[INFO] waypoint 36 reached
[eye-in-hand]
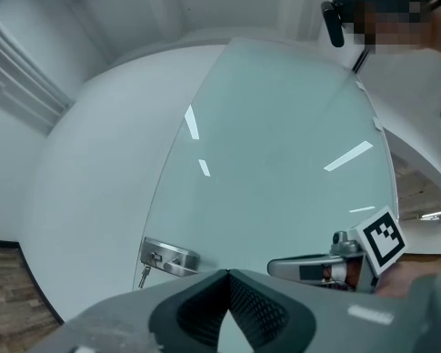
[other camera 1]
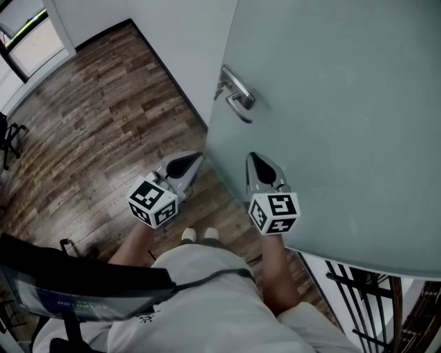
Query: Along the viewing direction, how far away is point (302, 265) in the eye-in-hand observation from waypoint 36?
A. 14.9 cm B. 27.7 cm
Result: A.
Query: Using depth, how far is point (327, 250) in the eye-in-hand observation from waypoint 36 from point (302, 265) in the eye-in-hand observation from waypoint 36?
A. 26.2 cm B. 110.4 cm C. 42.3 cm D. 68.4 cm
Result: A.
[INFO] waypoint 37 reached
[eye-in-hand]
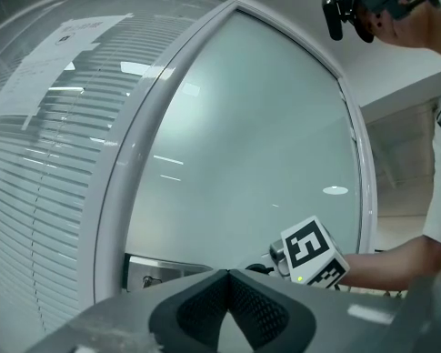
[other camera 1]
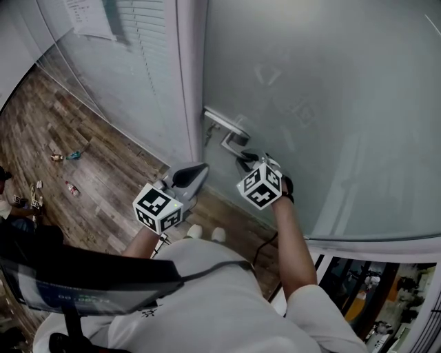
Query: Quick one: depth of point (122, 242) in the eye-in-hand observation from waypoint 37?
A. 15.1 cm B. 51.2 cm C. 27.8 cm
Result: A.
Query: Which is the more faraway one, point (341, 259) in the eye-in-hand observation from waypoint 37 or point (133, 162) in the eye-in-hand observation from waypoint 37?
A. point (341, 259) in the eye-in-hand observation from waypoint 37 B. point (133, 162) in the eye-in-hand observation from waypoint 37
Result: B.
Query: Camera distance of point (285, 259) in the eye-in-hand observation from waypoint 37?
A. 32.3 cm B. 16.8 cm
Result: B.
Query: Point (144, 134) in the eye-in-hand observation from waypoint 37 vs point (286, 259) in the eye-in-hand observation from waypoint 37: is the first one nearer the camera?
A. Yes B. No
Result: B.
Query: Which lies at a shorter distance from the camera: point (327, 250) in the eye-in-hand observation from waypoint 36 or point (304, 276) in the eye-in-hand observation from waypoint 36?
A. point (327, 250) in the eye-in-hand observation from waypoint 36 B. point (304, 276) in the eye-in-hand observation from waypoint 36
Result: B.
